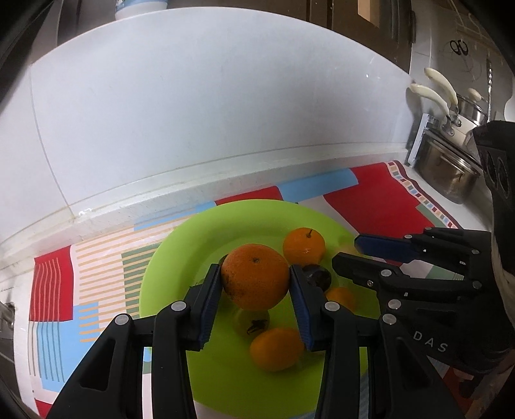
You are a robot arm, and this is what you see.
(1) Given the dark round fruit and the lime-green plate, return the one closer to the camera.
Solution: dark round fruit
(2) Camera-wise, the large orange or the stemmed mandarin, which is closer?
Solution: large orange
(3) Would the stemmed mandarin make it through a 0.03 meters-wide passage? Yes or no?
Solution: No
